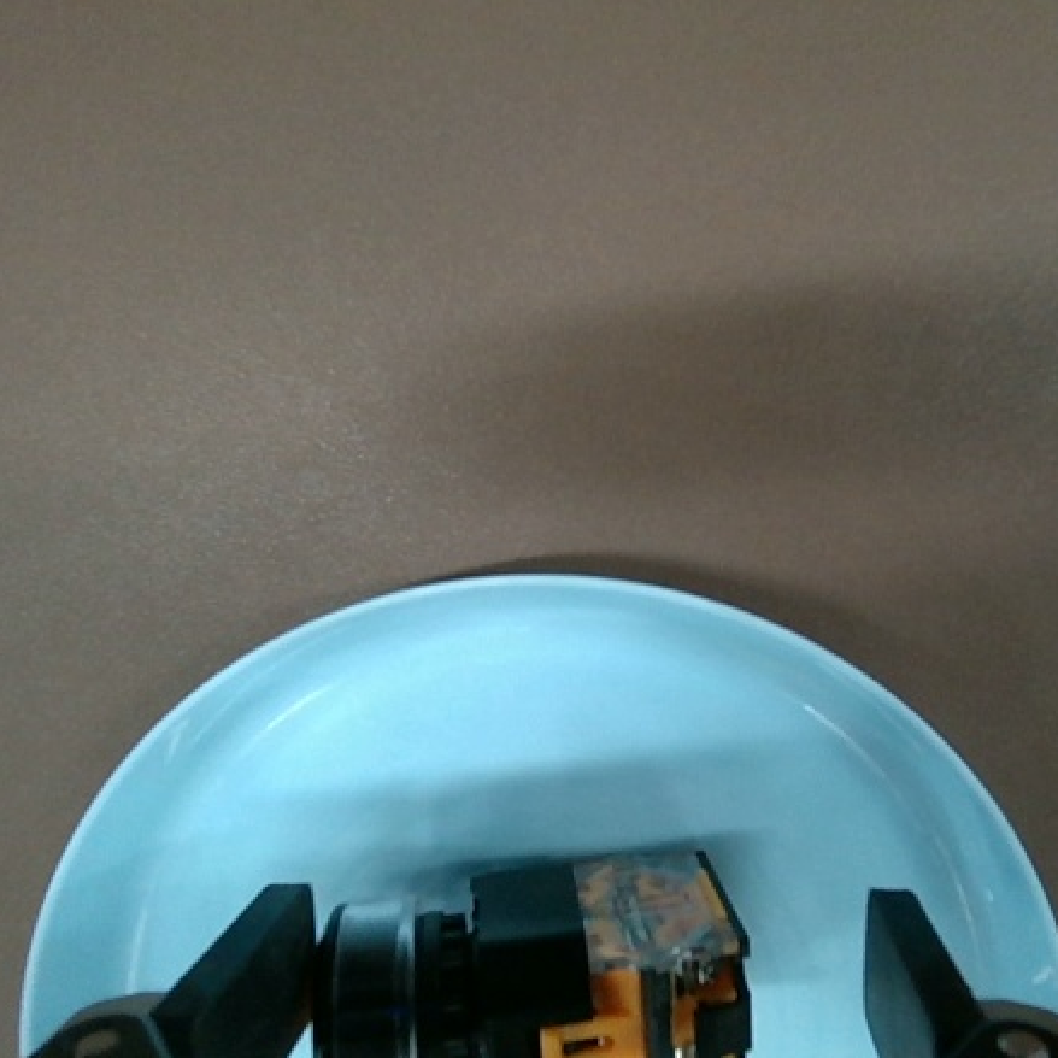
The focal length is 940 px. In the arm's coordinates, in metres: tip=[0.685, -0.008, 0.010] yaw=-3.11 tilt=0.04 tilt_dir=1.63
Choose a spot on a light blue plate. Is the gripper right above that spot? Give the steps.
Light blue plate: pixel (435, 733)
Where the gripper would land: (589, 939)
Gap right in the image ~ -0.026 m
Gap up in the image ~ 0.037 m
Image right, in the arm's axes = (cos(yaw), sin(yaw)) = (cos(-3.11), sin(-3.11)) = (-1.000, -0.032)
Image up, in the arm's axes = (-sin(yaw), cos(yaw)) = (0.032, -1.000)
Move = gap right * image right + gap up * image up = -0.026 * (-1.000, -0.032) + 0.037 * (0.032, -1.000) = (0.027, -0.036) m
Goal = tip + move = (0.685, -0.008) + (0.027, -0.036) = (0.712, -0.044) m
Distance to move = sqrt(0.027**2 + (-0.036)**2) = 0.045 m
Lined up (within 0.02 m)? 0.045 >= 0.02, so no
